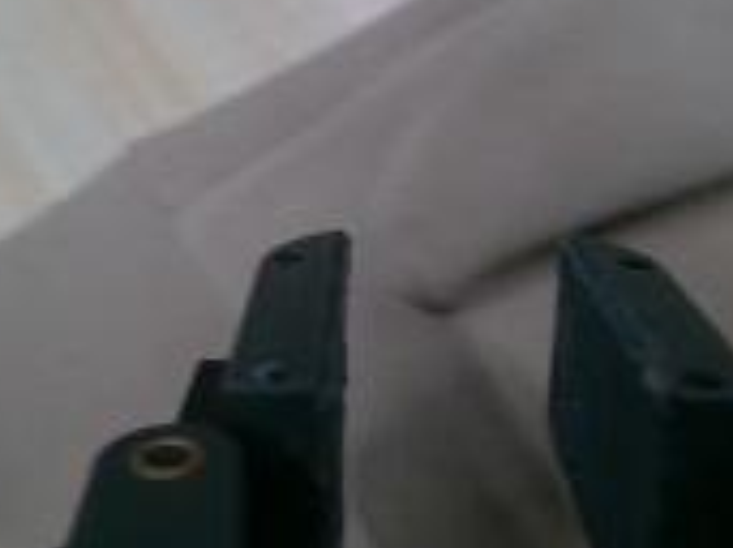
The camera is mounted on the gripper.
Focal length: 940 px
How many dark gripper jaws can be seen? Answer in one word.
Two
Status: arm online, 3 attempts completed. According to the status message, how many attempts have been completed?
3 attempts
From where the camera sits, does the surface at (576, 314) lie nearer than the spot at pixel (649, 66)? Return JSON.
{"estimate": true}
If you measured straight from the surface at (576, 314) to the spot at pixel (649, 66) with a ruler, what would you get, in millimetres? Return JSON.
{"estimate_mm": 41}
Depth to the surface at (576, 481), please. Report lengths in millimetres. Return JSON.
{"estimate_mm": 93}
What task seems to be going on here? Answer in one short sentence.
The robot seems to be handling or folding a piece of cloth.
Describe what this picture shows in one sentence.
A dark gripper is open in front of folded grey-beige fabric, with a pale surface in the upper left corner.
